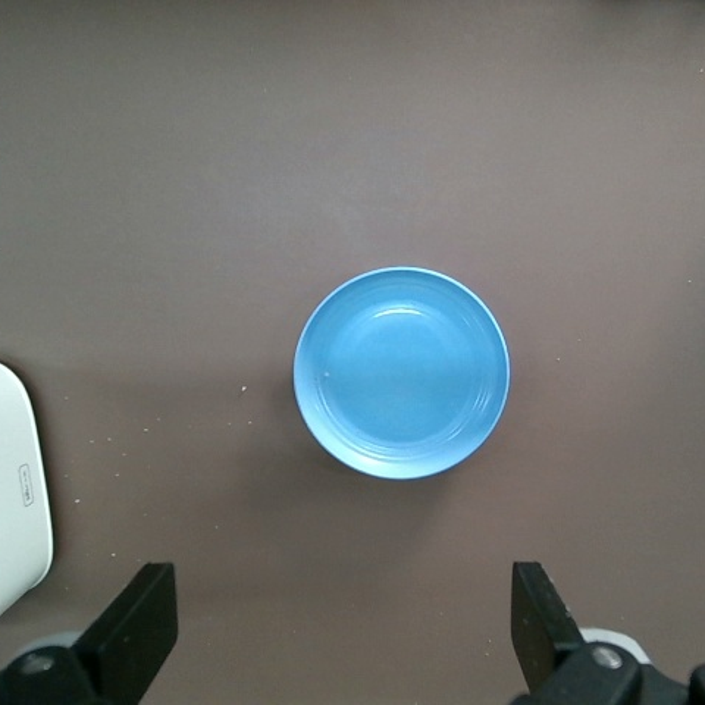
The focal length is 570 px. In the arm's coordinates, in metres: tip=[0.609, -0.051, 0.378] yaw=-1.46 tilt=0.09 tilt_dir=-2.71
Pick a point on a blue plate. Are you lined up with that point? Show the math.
Blue plate: pixel (401, 356)
Spot straight below the gripper: (360, 356)
Offset right in the image ≈ 0.039 m
Offset up in the image ≈ 0.000 m
Image right, in the arm's axes = (cos(yaw), sin(yaw)) = (cos(-1.46), sin(-1.46)) = (0.111, -0.994)
Image up, in the arm's axes = (-sin(yaw), cos(yaw)) = (0.994, 0.111)
Move = offset right * image right + offset up * image up = 0.039 * (0.111, -0.994) + 0.000 * (0.994, 0.111) = (0.004, -0.039) m
Target = tip + move = (0.609, -0.051) + (0.004, -0.039) = (0.613, -0.090) m
Length of the move = sqrt(0.004^2 + (-0.039)^2) = 0.039 m
Lined up (within 0.02 m)? 0.039 >= 0.02, so no
